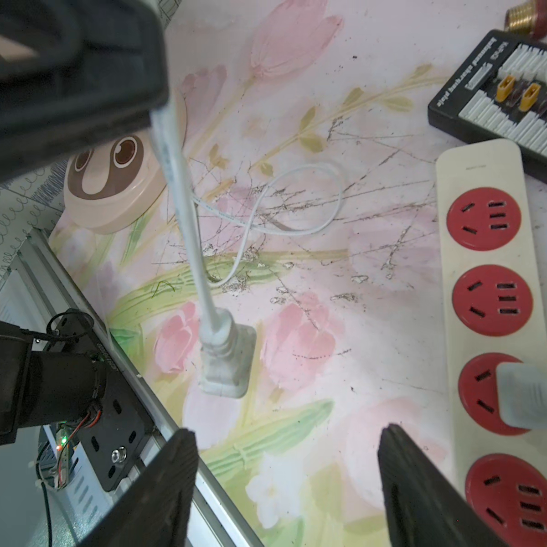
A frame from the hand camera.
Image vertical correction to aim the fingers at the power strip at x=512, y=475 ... down
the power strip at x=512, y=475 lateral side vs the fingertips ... right
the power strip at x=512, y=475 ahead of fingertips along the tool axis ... 0.03 m
